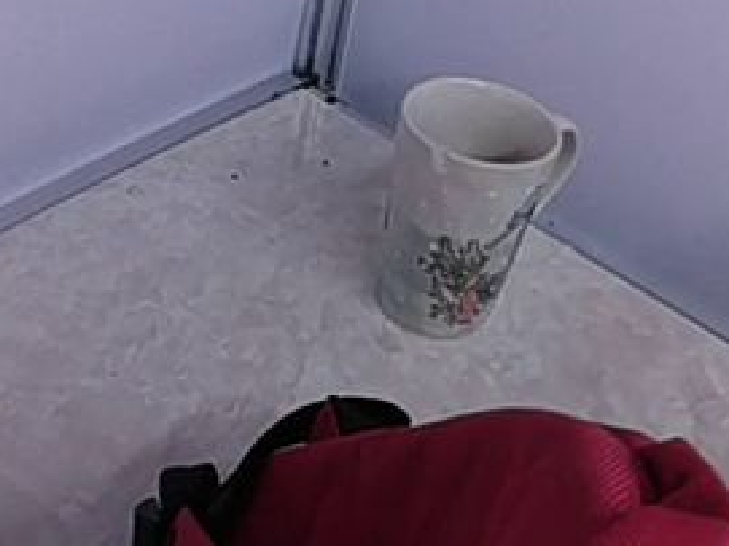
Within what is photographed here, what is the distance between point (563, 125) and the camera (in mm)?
573

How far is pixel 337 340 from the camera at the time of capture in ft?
1.906

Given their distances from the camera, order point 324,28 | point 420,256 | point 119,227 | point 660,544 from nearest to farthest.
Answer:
1. point 660,544
2. point 420,256
3. point 119,227
4. point 324,28

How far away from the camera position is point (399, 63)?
0.809 meters

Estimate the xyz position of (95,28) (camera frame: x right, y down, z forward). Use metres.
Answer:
(-0.191, -0.167, 0.632)

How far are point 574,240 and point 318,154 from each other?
8.75 inches

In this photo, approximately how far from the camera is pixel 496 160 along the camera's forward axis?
0.571m

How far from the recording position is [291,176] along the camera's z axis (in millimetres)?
703

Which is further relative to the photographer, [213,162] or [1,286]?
[213,162]

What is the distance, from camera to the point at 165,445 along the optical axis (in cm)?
49.9

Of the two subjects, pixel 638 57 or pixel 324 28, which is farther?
pixel 324 28

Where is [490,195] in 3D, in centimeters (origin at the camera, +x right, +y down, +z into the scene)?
(6.8, -4.2, 50.9)

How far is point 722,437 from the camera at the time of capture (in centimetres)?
56.2

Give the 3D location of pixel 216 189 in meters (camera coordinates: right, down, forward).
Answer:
(-0.107, -0.059, 0.676)

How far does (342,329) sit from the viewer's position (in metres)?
0.587

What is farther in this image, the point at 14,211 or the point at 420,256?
the point at 14,211

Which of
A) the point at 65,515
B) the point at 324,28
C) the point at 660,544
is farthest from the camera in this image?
the point at 324,28

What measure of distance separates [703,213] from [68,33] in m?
0.479

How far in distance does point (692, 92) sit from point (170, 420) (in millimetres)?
424

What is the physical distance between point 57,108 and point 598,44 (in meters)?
0.396

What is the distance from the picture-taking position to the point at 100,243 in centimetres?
61.1

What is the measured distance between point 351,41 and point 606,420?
43.3cm

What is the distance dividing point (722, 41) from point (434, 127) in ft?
0.744
